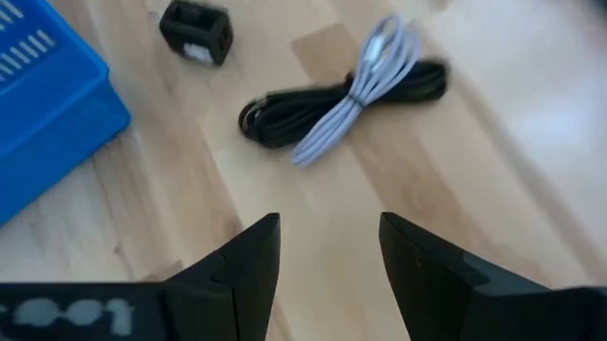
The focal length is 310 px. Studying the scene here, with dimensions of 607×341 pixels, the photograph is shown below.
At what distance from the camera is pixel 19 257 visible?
197 mm

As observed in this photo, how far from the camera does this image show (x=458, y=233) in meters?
0.200

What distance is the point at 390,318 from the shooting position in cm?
18.5

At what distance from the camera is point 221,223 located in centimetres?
20.3

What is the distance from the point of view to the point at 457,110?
0.739 feet

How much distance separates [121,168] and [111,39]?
11.4 cm

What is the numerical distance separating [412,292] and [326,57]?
7.87 inches

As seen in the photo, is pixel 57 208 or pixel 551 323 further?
pixel 57 208

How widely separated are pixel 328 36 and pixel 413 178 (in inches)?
5.16

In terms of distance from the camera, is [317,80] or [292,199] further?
[317,80]

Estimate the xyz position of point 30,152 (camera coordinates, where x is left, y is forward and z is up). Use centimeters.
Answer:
(14.9, 16.5, 1.1)

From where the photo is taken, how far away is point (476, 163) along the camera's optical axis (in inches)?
8.40

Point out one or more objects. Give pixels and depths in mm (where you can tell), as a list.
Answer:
- small black cube (197, 34): 207 mm
- blue basket (47, 104)

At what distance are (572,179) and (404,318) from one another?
0.200m

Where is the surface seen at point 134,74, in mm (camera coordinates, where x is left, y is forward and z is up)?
(133, 237, 77)

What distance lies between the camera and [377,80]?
196 millimetres

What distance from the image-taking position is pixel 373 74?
19.7cm

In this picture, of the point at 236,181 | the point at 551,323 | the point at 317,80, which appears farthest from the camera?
the point at 317,80
